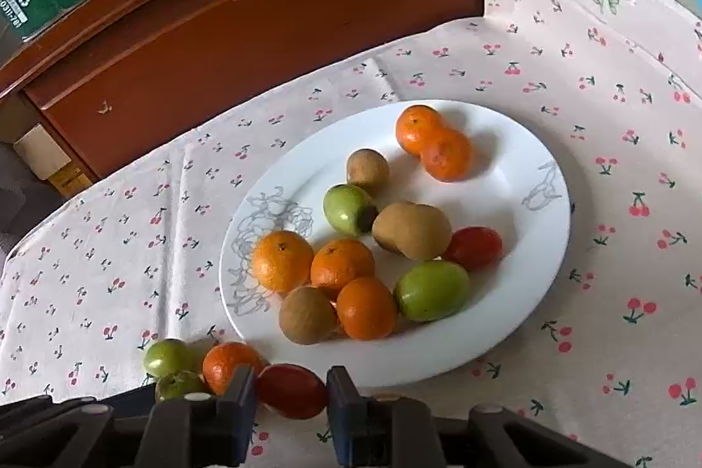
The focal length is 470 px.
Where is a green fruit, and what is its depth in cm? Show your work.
Location: (433, 289)
Edges: (423, 262), (442, 318)
Size in pixels = sqrt((442 - 423)^2 + (318 - 262)^2) = 59 px
Real size ≈ 2.7 cm
Distance = focal length * real size / size in pixels = 470 * 2.7 / 59 = 21.5 cm
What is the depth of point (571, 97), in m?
0.268
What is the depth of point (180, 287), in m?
0.316
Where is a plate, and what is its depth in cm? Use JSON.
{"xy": [514, 192], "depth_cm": 23.5}
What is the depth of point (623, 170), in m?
0.219
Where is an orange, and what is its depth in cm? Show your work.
Location: (366, 307)
Edges: (356, 278), (376, 339)
Size in pixels = sqrt((376 - 356)^2 + (339 - 278)^2) = 64 px
Real size ≈ 2.9 cm
Distance = focal length * real size / size in pixels = 470 * 2.9 / 64 = 21.3 cm
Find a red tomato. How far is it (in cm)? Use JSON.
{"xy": [476, 247], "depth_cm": 21.2}
